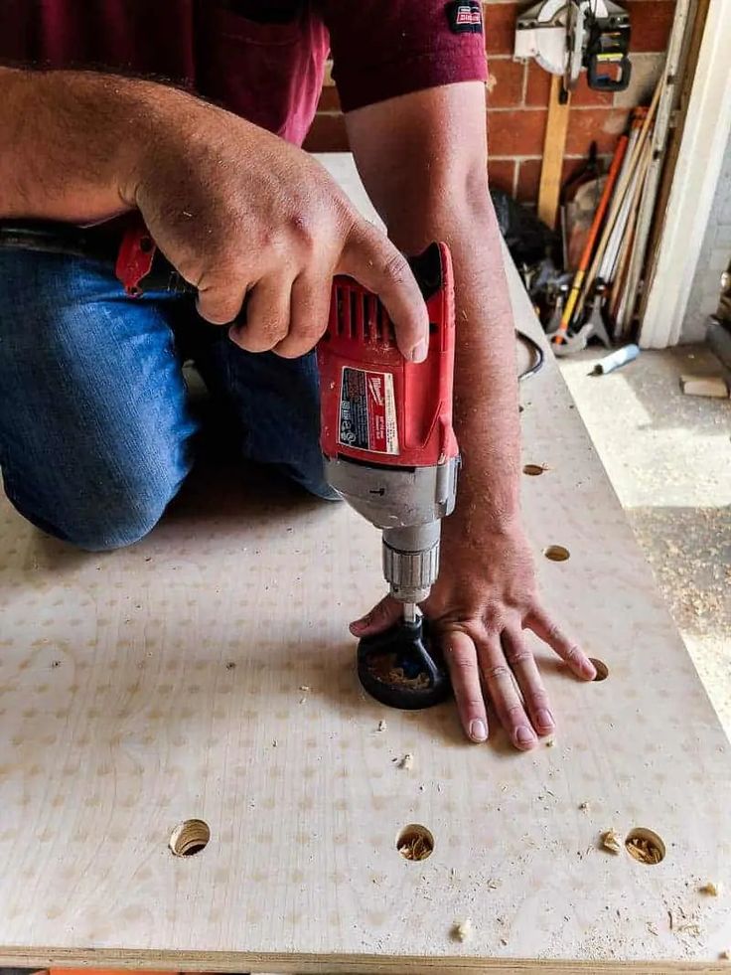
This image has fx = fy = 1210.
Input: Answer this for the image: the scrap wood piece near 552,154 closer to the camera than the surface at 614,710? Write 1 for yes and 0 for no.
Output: 0
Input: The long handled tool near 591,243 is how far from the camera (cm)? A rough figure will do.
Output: That's 362cm.
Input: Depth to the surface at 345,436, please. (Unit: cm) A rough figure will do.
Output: 171cm from the camera.
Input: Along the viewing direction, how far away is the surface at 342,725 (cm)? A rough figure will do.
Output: I'd estimate 187cm.
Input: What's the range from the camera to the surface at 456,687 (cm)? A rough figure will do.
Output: Looks like 188cm.
